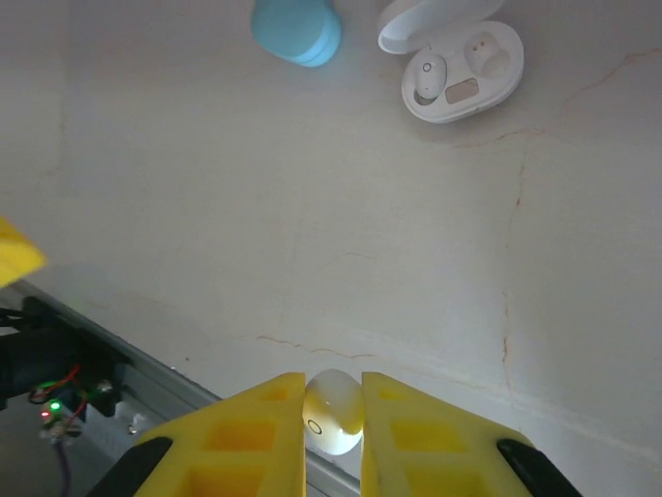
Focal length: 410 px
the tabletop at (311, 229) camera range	27 centimeters.
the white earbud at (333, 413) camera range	9 centimeters.
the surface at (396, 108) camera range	24 centimeters.
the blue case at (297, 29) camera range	24 centimeters.
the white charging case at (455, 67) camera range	20 centimeters.
